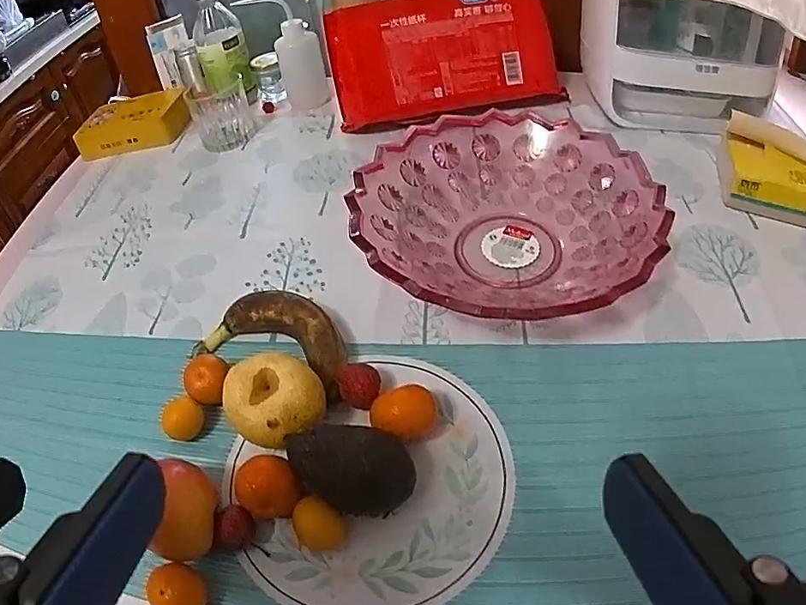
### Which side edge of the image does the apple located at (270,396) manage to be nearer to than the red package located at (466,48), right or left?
Left

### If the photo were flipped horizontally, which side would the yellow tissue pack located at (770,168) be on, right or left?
Left

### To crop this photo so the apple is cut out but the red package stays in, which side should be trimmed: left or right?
Left

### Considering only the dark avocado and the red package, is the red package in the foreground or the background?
The background

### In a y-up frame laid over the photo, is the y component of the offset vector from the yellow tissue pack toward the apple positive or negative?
Negative

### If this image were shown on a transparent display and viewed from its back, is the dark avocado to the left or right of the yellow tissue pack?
Right

